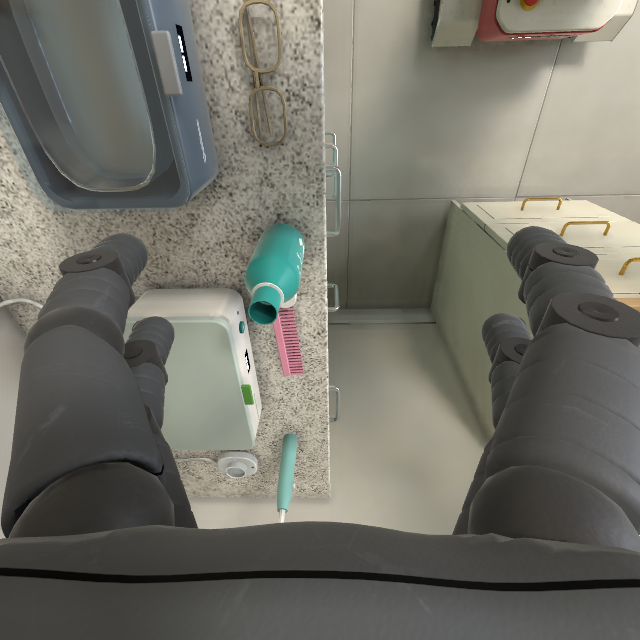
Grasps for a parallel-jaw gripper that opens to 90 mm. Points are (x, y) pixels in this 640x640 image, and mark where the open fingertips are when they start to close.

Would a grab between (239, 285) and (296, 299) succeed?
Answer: Yes

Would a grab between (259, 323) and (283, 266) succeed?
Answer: Yes

